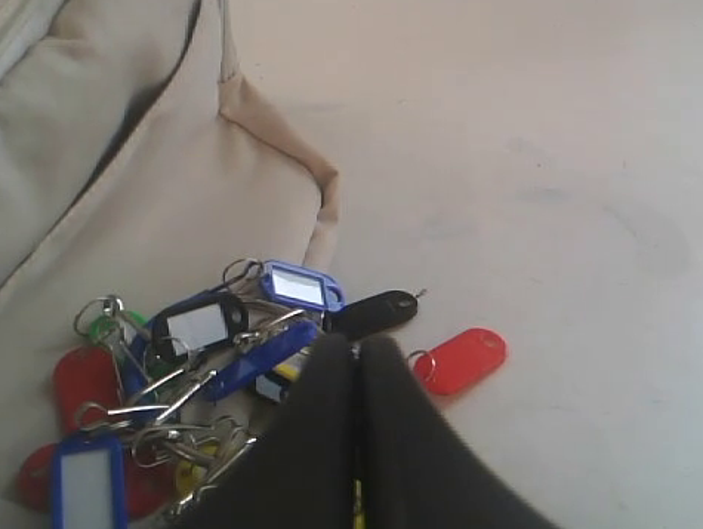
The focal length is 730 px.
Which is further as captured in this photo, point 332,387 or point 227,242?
point 227,242

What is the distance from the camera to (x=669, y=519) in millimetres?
269

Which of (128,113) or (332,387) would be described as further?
(128,113)

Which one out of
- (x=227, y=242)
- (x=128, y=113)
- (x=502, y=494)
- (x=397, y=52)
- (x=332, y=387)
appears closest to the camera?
(x=502, y=494)

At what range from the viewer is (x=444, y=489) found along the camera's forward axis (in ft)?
0.254

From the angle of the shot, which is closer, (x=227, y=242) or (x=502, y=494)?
(x=502, y=494)

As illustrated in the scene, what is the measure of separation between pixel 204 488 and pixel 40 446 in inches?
2.39

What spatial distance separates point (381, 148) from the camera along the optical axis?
1.492 feet

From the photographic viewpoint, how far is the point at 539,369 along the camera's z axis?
0.321 meters

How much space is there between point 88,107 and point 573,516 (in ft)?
0.712

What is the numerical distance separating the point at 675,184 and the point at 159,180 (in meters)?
0.286

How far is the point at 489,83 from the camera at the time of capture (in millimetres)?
512

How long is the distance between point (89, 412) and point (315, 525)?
20.7 centimetres

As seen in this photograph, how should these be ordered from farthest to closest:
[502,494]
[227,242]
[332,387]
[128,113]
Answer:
[227,242]
[128,113]
[332,387]
[502,494]

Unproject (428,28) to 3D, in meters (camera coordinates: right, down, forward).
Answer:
(0.063, -0.193, 0.587)

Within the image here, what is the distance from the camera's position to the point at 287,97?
19.99 inches

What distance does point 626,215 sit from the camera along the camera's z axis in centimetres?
39.7

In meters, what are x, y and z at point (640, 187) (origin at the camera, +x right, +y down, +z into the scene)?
(0.164, -0.044, 0.416)

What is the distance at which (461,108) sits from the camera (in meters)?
0.487

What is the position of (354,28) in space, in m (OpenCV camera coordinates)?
(0.002, -0.195, 0.592)

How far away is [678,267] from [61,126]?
0.292 metres

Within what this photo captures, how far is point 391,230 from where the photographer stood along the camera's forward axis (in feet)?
1.293

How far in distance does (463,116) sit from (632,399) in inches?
9.22
